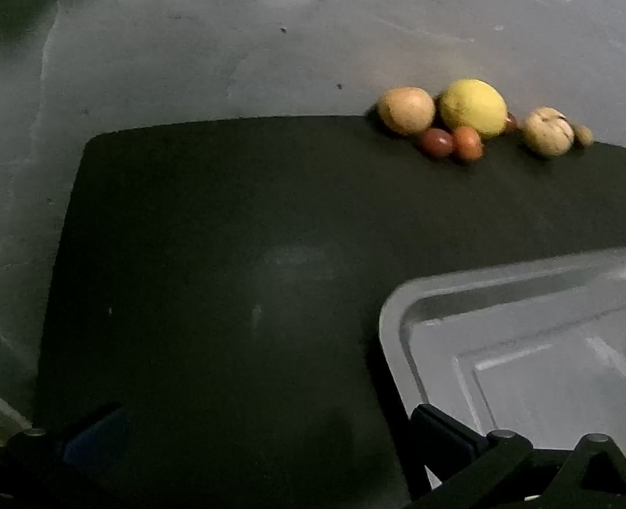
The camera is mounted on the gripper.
Q: Okay, the surface at (151, 42) versus the surface at (526, 395): which one's closer to the camera?
A: surface at (526, 395)
Q: Please report the distance between the lens and the surface at (91, 233). Measure in centimetres. Round it. Number only.
A: 25
Q: Determine whether the surface at (545, 210) or the surface at (16, 282) is closer to the camera.
A: surface at (545, 210)
Q: How far away from the viewer does the surface at (38, 140) sit, in centimetres? Round it. Number only.
A: 31
Q: Distance from the surface at (91, 233) to the surface at (484, 220), in centimetres? Round it. Number only.
A: 27
